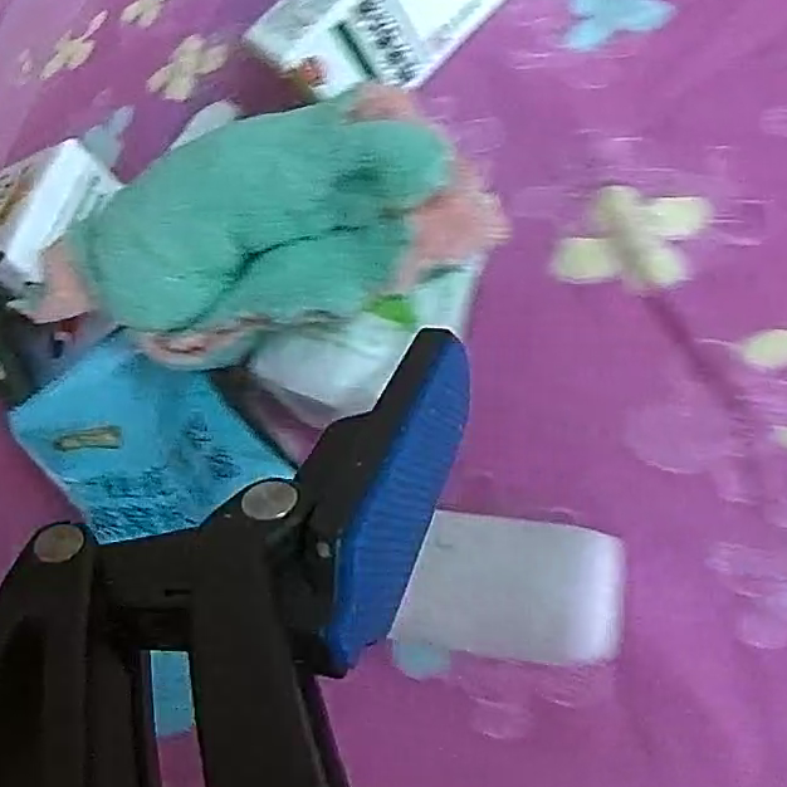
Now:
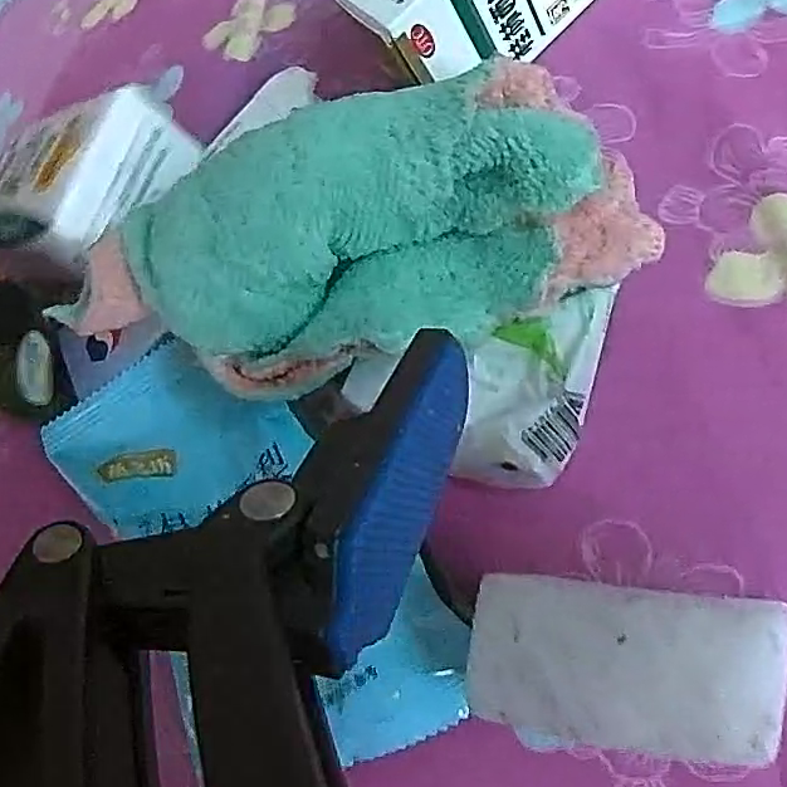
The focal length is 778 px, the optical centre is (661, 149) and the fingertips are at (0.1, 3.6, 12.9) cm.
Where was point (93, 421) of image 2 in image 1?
[52, 406]
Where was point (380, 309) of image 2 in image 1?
[273, 290]
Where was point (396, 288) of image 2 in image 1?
[288, 273]
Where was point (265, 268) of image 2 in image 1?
[182, 259]
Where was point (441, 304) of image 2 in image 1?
[324, 285]
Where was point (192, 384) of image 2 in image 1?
[134, 368]
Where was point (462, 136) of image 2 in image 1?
[333, 145]
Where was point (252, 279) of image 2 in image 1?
[171, 269]
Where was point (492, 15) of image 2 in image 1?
[376, 47]
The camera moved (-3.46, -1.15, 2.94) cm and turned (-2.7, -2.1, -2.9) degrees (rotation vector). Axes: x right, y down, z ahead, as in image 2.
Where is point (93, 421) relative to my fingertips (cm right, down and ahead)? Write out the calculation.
Match in image 1: (52, 406)
Lens distortion: noticeable, but triangulation still works here
Without the rotation = (52, 406) rotated by (2.7, 2.1, 2.9) degrees = (94, 331)
Disparity in y = 331 - 421 = -90 px
Pixels from centre = 331 - 149 = 182 px
Depth = (focal length * move down - pixels from centre * move ahead) / disparity = (778 * (-1.15) - 182 * 2.94) / (-90) = (-894.7 - 535.08) / (-90) = -1429.78 / (-90) = 15.9 cm
Right of the camera ~ -15.4 cm
Down from the camera ~ 7.4 cm
From the fingertips = (right, down, depth) - fingertips = (-15.4, 7.4, 15.9) - (0.1, 3.6, 12.9) = (-15.5, 3.8, 3.0) cm
Between the fingers? no
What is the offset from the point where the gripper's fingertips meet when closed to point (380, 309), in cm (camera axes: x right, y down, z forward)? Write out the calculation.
Match in image 1: (273, 290)
Lens distortion: noticeable, but triangulation still works here
Without the rotation = (273, 290) rotated by (2.7, 2.1, 2.9) degrees = (305, 232)
Disparity in y = 232 - 309 = -77 px
Pixels from centre = 232 - 149 = 83 px
Depth = (focal length * move down - pixels from centre * move ahead) / disparity = (778 * (-1.15) - 83 * 2.94) / (-77) = (-894.7 - 244.02) / (-77) = -1138.72 / (-77) = 14.8 cm
Right of the camera ~ -5.7 cm
Down from the camera ~ 3.2 cm
From the fingertips = (right, down, depth) - fingertips = (-5.7, 3.2, 14.8) - (0.1, 3.6, 12.9) = (-5.8, -0.4, 1.9) cm
Between the fingers? no
